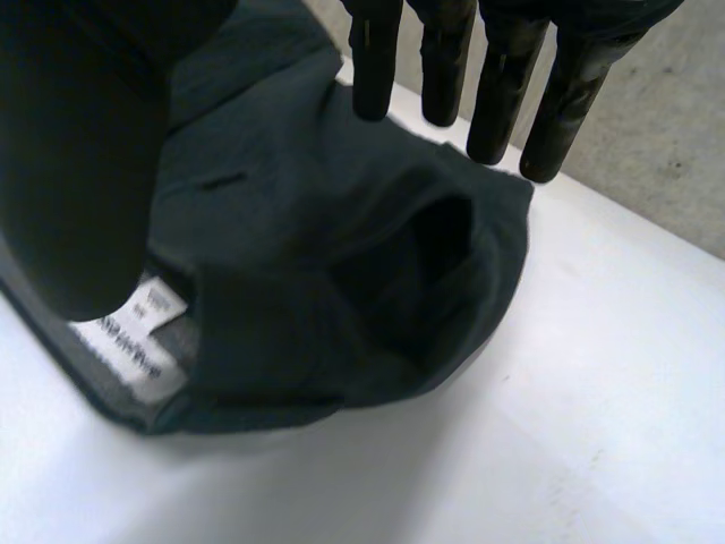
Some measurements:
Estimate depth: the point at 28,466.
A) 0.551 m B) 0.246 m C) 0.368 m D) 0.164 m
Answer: B
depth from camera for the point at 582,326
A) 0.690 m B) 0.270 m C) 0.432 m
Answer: C
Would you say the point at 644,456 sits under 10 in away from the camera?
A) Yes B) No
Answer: B
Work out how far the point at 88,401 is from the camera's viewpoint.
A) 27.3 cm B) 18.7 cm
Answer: A
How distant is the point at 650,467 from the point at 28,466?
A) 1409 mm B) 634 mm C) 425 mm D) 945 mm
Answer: C
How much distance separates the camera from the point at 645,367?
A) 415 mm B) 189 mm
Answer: A
